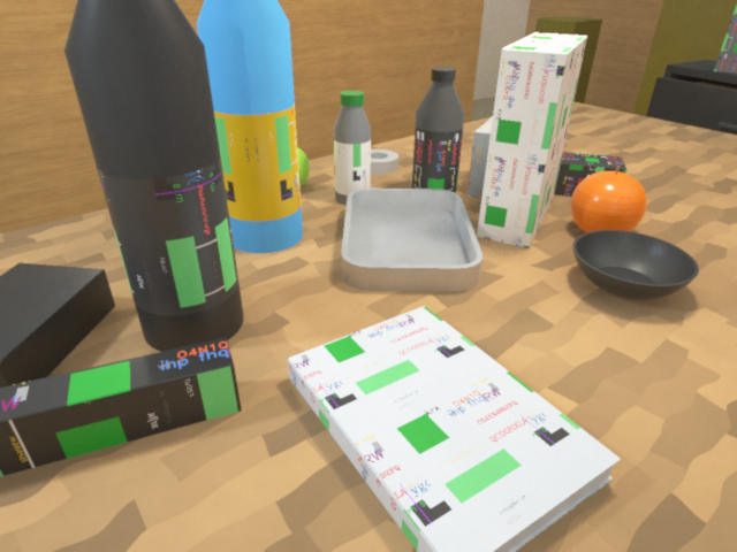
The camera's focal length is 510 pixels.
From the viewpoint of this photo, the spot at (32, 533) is 294 mm away.
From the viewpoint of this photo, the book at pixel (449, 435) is 333 mm away.
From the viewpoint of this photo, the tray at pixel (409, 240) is 604 mm away.
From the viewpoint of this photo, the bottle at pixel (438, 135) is 643 mm away.
